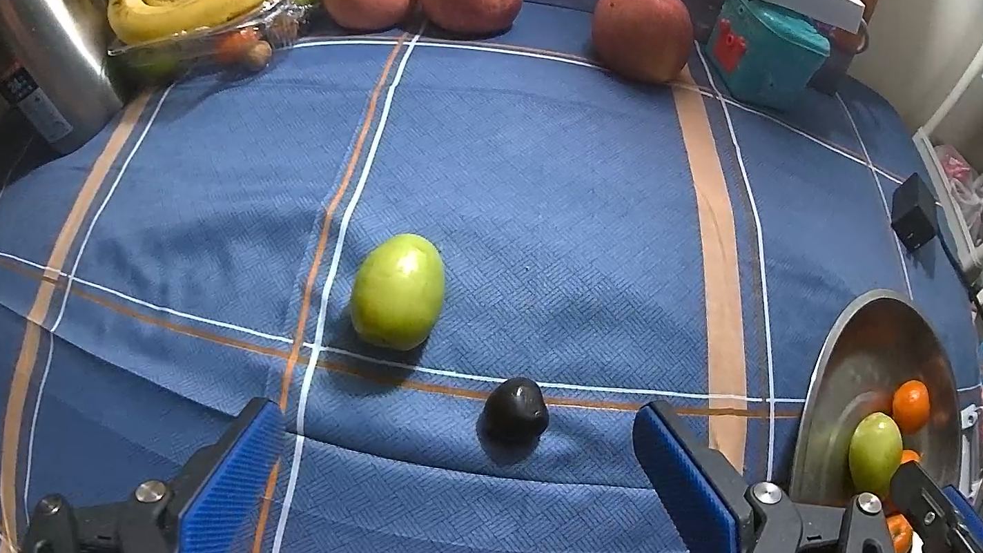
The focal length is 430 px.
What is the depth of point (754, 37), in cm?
21.6
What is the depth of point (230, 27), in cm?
22.0
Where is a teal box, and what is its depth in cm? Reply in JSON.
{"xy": [767, 50], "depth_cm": 21.5}
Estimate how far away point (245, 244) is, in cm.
21.1
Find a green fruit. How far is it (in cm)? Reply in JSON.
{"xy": [395, 306], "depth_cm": 16.5}
